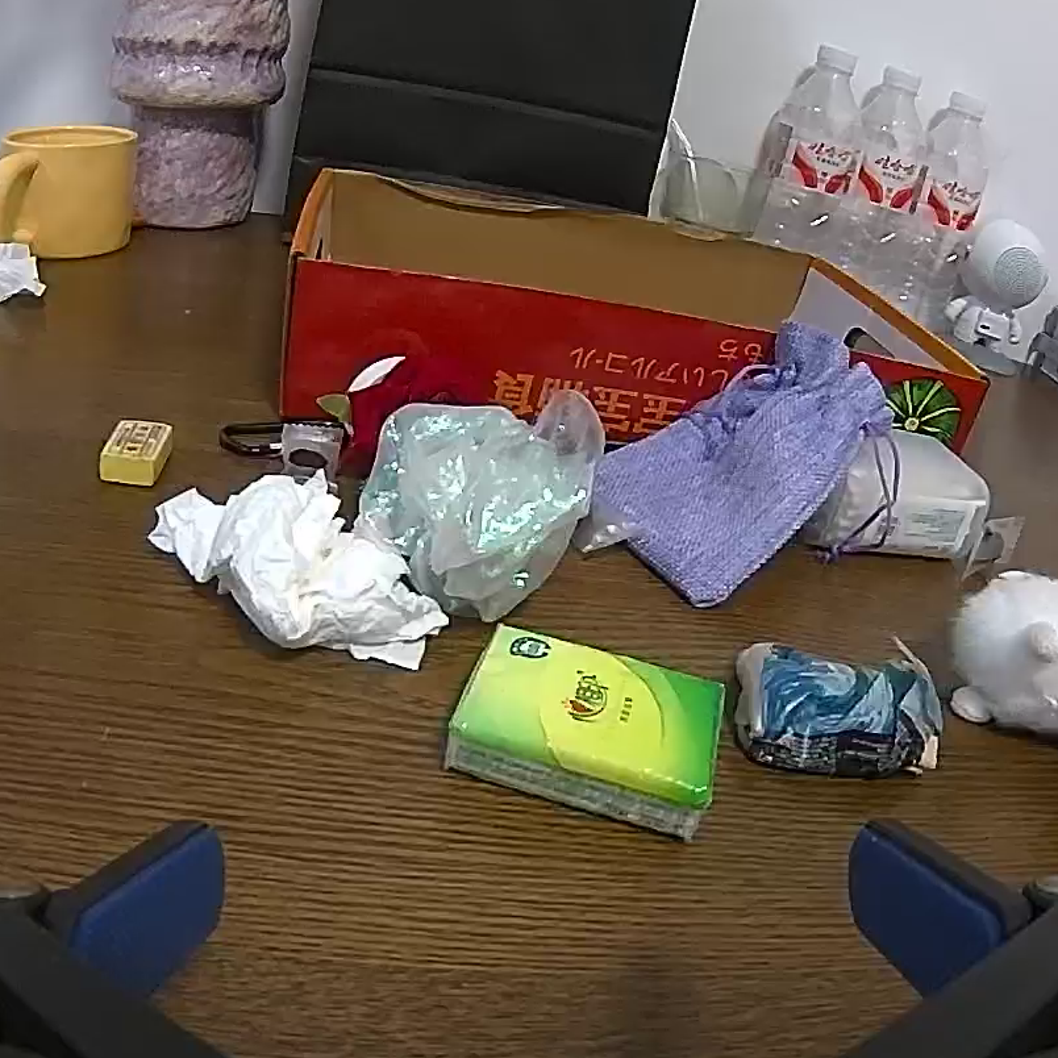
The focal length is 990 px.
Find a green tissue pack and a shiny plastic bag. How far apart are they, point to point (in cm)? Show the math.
Green tissue pack: pixel (587, 729), depth ≈ 24.2 cm
Shiny plastic bag: pixel (473, 509), depth ≈ 27.8 cm
Gap in the image plane ≈ 6.5 cm
Depth gap = 27.8 - 24.2 = 3.6 cm
Straight-line distance = sqrt(gap in the image plane^2 + depth gap^2) = sqrt(6.5^2 + 3.6^2) = 7.4 cm
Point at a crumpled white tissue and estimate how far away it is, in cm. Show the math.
Position in the image: (308, 562)
Edge pixels: (225, 501), (420, 661)
Span in the image = sqrt((420 - 225)^2 + (661 - 501)^2) = 252 px
Real span ≈ 7.4 cm
Distance from the camera = focal length * real span / span in the image = 990 * 7.4 / 252 = 29.1 cm
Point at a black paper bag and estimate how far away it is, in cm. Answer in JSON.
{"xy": [512, 23], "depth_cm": 59.6}
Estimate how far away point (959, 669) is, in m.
0.32
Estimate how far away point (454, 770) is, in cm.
25.1
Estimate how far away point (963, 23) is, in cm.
69.6
